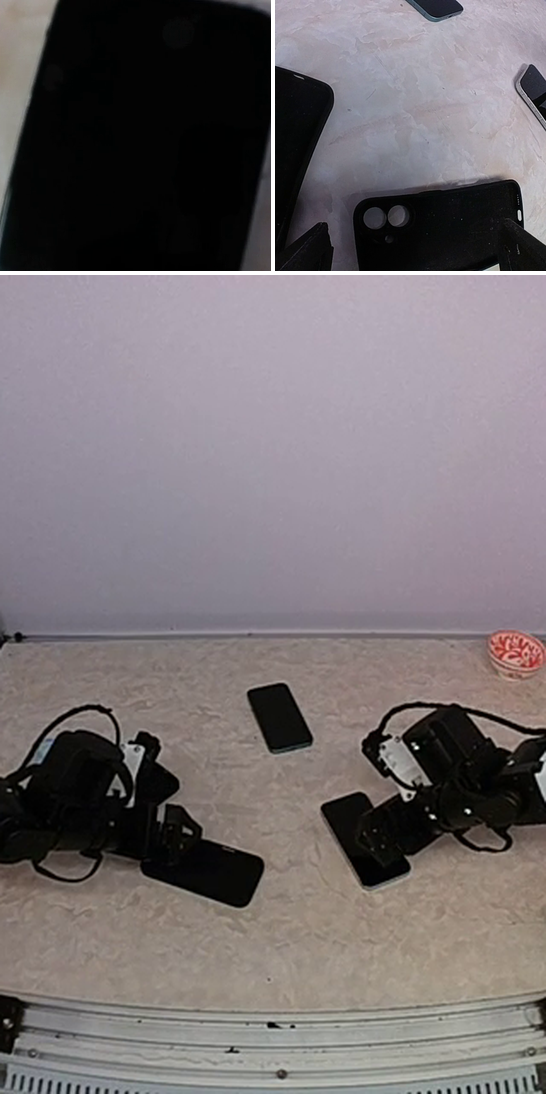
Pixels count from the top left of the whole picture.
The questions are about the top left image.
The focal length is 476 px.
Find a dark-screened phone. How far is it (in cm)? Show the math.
Pixel: (148, 149)
Edge pixels: (22, 131), (259, 184)
Size in pixels = sqrt((259 - 22)**2 + (184 - 131)**2) = 243 px
True size ~ 7.0 cm
Distance from the camera = focal length * true size / size in pixels = 476 * 7.0 / 243 = 13.7 cm
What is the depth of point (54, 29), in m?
0.142
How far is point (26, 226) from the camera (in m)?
0.132
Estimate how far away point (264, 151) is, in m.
0.129
